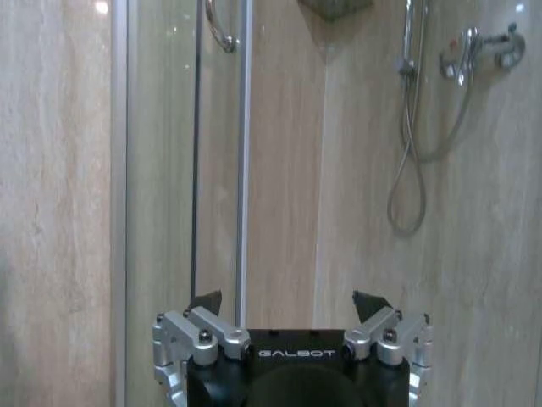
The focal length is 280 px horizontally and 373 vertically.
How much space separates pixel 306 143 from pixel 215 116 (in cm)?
81.0

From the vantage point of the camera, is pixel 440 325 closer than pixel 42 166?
No

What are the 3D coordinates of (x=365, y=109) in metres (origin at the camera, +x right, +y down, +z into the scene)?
(0.367, -0.290, 1.105)

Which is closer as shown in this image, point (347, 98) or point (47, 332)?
point (47, 332)

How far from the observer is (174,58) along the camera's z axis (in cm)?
77.4

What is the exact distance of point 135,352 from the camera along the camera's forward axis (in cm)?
72.6

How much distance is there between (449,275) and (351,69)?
692mm

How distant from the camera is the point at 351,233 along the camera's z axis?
1.133m

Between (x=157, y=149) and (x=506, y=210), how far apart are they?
0.997 m

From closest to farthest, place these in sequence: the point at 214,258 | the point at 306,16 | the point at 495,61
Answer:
the point at 214,258, the point at 495,61, the point at 306,16

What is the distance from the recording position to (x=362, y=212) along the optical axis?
1.106 m

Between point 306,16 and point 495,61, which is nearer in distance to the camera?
point 495,61

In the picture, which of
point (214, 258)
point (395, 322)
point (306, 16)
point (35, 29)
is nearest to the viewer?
point (395, 322)

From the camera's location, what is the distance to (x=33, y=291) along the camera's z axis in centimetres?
60.6

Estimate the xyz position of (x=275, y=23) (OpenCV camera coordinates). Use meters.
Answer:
(0.009, -0.515, 1.039)

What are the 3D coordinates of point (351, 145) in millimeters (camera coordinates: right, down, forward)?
(321, -190, 1147)

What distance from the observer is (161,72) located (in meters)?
0.748

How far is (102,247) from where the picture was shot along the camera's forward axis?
2.253 ft

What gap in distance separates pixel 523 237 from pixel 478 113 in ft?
0.981

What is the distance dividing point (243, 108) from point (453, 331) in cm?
88.3

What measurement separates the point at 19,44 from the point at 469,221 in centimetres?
119.9

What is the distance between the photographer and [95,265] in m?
0.679

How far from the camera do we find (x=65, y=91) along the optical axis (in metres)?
0.621
